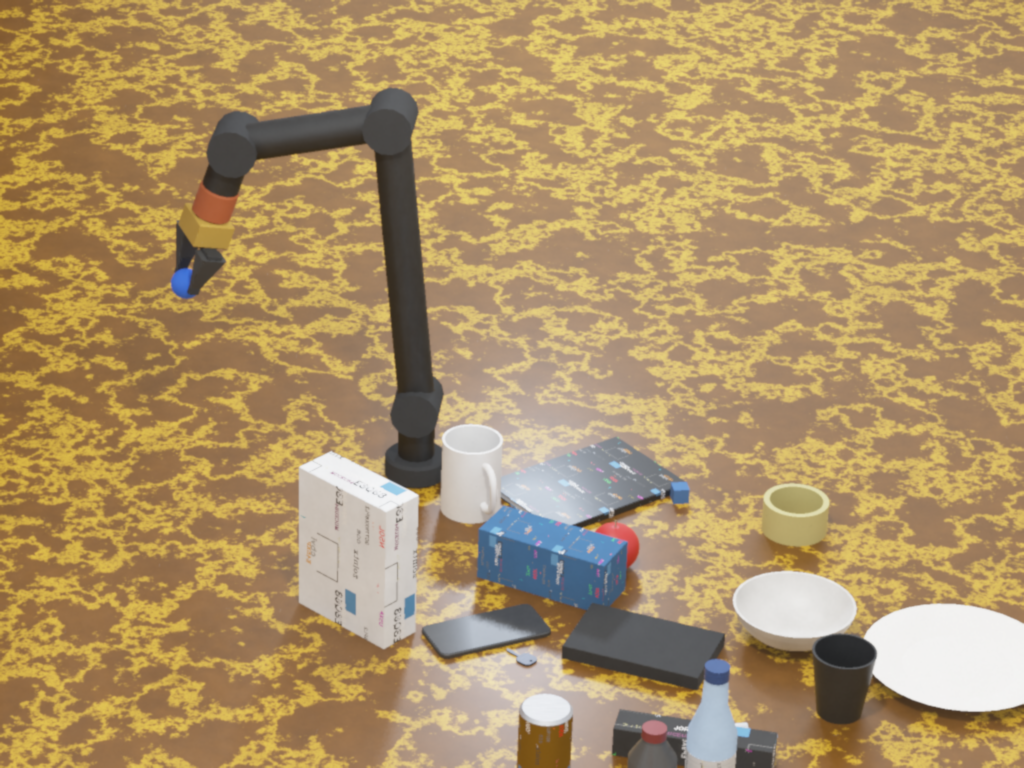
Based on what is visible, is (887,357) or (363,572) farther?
(887,357)

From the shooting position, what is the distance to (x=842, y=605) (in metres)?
4.210

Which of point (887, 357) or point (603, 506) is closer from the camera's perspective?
point (603, 506)

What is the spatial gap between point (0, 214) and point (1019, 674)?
2.014 metres

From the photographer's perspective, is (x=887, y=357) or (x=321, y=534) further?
(x=887, y=357)

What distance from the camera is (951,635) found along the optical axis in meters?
4.205

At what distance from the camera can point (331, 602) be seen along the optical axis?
164.56 inches

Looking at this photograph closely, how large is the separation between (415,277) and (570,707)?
0.802 meters

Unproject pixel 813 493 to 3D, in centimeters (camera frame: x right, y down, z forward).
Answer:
(42.7, 15.5, 444.7)

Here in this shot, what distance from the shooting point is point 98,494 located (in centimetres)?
446.4

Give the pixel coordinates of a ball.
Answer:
(181, 283)

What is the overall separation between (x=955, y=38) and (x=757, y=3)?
1.328 feet

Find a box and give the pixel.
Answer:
[551,558]

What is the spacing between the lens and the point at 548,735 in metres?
3.794

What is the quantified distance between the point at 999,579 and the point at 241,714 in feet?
3.567

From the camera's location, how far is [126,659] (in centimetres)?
409.5

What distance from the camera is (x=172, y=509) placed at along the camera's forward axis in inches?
174.58

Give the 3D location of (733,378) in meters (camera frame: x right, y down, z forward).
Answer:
(0.341, -0.008, 4.837)

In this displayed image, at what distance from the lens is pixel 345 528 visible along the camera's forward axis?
4106mm
